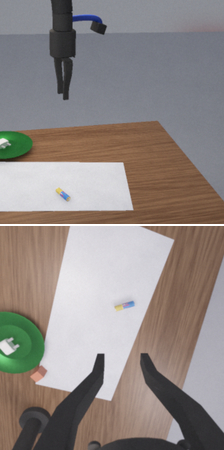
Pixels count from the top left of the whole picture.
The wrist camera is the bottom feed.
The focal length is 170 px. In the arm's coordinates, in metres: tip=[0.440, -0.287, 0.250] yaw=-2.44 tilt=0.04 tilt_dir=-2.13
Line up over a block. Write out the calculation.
Block: pixel (39, 373)
Going straight down, the gripper lands at: (112, 303)
Error right in the picture ~ -0.194 m
Error up in the picture ~ -0.178 m
Picture right, in the arm's axes = (cos(yaw), sin(yaw)) = (cos(-2.44), sin(-2.44)) = (-0.764, -0.645)
Picture up, in the arm's axes = (-sin(yaw), cos(yaw)) = (0.645, -0.764)
Move = error right * picture right + error up * picture up = -0.194 * (-0.764, -0.645) + (-0.178) * (0.645, -0.764) = (0.033, 0.261) m
Target = tip + move = (0.440, -0.287) + (0.033, 0.261) = (0.473, -0.026) m
Length of the move = sqrt(0.033**2 + 0.261**2) = 0.263 m
Lined up before moving (within 0.02 m)? 0.263 >= 0.02, so no
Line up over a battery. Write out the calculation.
Battery: pixel (124, 305)
Going straight down, the gripper lands at: (112, 303)
Error right in the picture ~ 0.030 m
Error up in the picture ~ -0.003 m
Picture right, in the arm's axes = (cos(yaw), sin(yaw)) = (cos(-2.44), sin(-2.44)) = (-0.764, -0.645)
Picture up, in the arm's axes = (-sin(yaw), cos(yaw)) = (0.645, -0.764)
Move = error right * picture right + error up * picture up = 0.030 * (-0.764, -0.645) + (-0.003) * (0.645, -0.764) = (-0.025, -0.017) m
Target = tip + move = (0.440, -0.287) + (-0.025, -0.017) = (0.415, -0.304) m
Length of the move = sqrt((-0.025)**2 + (-0.017)**2) = 0.030 m
Lined up before moving (within 0.02 m)? 0.030 >= 0.02, so no
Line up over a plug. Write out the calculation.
Plug: pixel (7, 346)
Going straight down, the gripper lands at: (112, 303)
Error right in the picture ~ -0.262 m
Error up in the picture ~ -0.101 m
Picture right, in the arm's axes = (cos(yaw), sin(yaw)) = (cos(-2.44), sin(-2.44)) = (-0.764, -0.645)
Picture up, in the arm's axes = (-sin(yaw), cos(yaw)) = (0.645, -0.764)
Move = error right * picture right + error up * picture up = -0.262 * (-0.764, -0.645) + (-0.101) * (0.645, -0.764) = (0.135, 0.246) m
Target = tip + move = (0.440, -0.287) + (0.135, 0.246) = (0.575, -0.041) m
Length of the move = sqrt(0.135**2 + 0.246**2) = 0.281 m
Lined up before moving (within 0.02 m)? 0.281 >= 0.02, so no
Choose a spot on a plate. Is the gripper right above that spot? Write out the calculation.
Plate: pixel (4, 330)
Going straight down, the gripper lands at: (112, 303)
Error right in the picture ~ -0.273 m
Error up in the picture ~ -0.065 m
Picture right, in the arm's axes = (cos(yaw), sin(yaw)) = (cos(-2.44), sin(-2.44)) = (-0.764, -0.645)
Picture up, in the arm's axes = (-sin(yaw), cos(yaw)) = (0.645, -0.764)
Move = error right * picture right + error up * picture up = -0.273 * (-0.764, -0.645) + (-0.065) * (0.645, -0.764) = (0.167, 0.226) m
Target = tip + move = (0.440, -0.287) + (0.167, 0.226) = (0.607, -0.061) m
Length of the move = sqrt(0.167**2 + 0.226**2) = 0.281 m
Lined up (within 0.02 m)? 0.281 >= 0.02, so no
